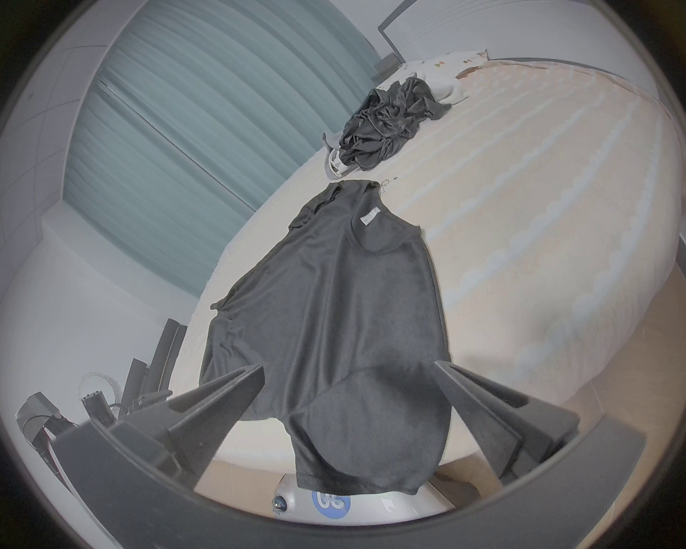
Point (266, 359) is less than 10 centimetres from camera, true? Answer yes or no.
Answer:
No.
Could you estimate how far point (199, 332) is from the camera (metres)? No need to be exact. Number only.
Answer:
0.63
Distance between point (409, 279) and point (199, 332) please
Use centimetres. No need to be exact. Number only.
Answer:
83
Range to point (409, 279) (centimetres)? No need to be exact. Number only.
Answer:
18
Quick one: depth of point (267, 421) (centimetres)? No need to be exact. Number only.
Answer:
19
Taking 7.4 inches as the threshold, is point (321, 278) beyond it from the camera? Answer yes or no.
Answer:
Yes.
